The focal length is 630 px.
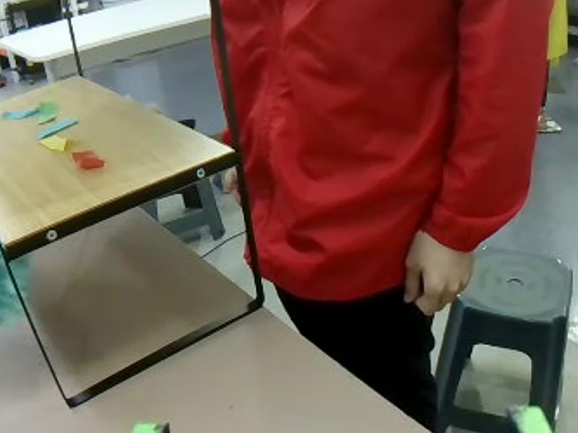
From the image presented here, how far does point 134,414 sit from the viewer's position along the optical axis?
0.48 meters

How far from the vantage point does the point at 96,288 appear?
650mm

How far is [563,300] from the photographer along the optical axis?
1231 mm

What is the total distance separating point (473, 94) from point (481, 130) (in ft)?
0.11

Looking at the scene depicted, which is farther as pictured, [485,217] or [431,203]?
[431,203]

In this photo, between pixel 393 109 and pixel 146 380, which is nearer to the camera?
pixel 146 380

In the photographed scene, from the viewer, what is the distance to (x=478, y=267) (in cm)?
136.7

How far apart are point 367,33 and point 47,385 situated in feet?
1.41

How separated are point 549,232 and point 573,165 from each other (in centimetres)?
63.2

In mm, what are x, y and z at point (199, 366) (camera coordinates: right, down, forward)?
(-78, 129, 527)

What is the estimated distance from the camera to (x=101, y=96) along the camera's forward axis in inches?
27.38

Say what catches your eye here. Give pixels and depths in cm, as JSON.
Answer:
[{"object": "person", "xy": [383, 45], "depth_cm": 55.6}, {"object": "shelf", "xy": [132, 174], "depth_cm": 49.6}]

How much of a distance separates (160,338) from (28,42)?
174.9cm

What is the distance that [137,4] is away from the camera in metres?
2.35

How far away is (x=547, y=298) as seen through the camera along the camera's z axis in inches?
48.97

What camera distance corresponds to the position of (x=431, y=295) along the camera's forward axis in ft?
2.06

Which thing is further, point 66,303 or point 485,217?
point 66,303

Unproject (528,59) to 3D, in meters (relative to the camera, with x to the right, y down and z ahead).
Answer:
(0.214, -0.143, 0.521)
